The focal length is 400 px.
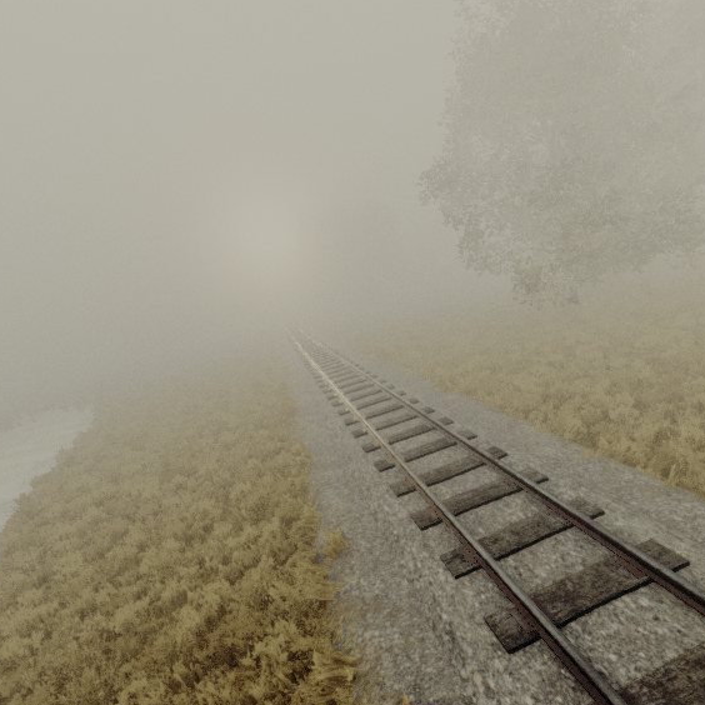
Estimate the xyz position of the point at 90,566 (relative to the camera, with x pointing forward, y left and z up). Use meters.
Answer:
(8.74, 5.61, -4.60)

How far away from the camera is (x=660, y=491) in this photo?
20.5ft

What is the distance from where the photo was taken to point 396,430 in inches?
438

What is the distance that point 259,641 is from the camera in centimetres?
533

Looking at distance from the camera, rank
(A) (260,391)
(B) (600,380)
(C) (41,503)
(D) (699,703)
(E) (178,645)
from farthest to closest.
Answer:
(A) (260,391) > (C) (41,503) > (B) (600,380) > (E) (178,645) > (D) (699,703)

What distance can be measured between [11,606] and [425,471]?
8.79 meters

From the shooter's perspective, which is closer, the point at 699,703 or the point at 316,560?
the point at 699,703

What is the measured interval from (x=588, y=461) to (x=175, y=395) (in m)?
26.5

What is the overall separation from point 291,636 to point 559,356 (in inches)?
501

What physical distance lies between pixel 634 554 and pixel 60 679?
8228 mm

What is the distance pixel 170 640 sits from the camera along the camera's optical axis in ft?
19.3

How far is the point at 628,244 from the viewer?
2079 centimetres

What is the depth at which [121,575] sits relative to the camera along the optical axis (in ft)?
28.5

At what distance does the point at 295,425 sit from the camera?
14465 mm

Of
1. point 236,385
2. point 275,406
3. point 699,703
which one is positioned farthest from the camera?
point 236,385

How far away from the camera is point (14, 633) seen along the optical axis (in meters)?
7.31

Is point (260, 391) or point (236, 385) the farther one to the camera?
point (236, 385)

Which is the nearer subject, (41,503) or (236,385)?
(41,503)

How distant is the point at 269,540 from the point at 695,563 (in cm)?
644

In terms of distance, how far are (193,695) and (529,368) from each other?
1310 cm

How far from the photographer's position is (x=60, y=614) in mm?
7663

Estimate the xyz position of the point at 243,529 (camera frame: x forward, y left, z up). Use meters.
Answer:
(9.50, 2.56, -4.17)
